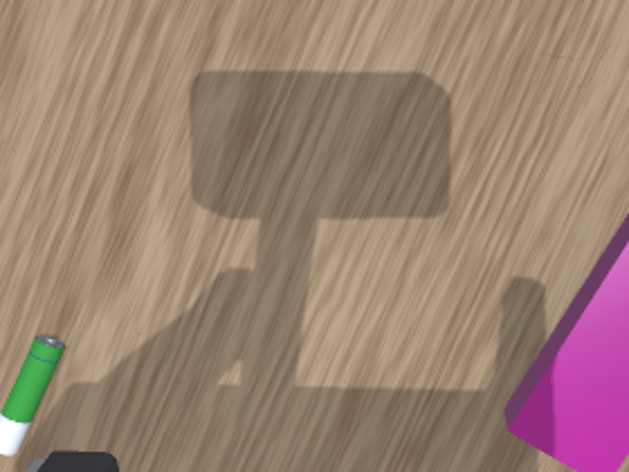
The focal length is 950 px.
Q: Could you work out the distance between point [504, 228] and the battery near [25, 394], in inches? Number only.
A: 7.1
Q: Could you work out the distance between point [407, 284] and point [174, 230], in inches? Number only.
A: 3.4
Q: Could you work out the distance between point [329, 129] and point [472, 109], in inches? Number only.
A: 2.1
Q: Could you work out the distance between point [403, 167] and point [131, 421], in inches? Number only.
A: 5.5
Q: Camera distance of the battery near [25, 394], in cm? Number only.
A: 37.4
